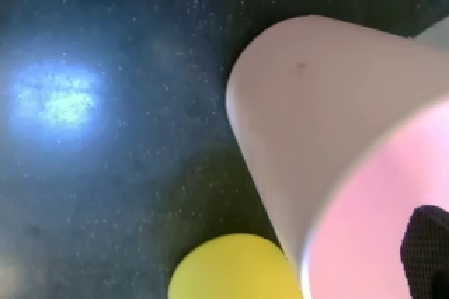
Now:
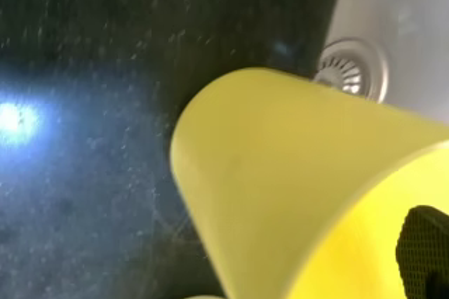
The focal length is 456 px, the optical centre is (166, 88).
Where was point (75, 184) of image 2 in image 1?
out of view
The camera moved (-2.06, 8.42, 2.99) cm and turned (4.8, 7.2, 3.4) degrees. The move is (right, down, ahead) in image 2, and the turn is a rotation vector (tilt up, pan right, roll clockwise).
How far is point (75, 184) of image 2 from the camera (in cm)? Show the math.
In image 1: out of view, so can't triangulate
Depth ≈ 16.0 cm
